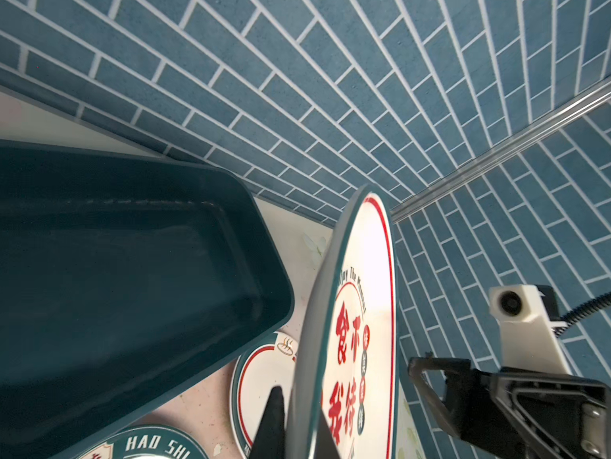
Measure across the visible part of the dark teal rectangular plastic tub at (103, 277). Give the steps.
Physical span ≈ 25.4 cm
Opposite edges: (106, 153), (106, 436)
Span in pixels = 436 - 153 = 283 px
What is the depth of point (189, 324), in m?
0.35
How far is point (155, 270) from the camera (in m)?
0.35
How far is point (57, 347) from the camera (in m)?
0.25
